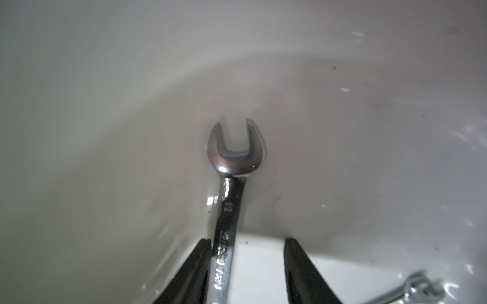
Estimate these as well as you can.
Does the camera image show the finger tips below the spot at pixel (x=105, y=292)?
no
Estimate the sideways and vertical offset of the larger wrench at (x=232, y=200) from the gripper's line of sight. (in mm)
left: 7, up: 27
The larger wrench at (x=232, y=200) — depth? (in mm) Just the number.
89
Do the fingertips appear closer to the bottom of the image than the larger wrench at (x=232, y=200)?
yes
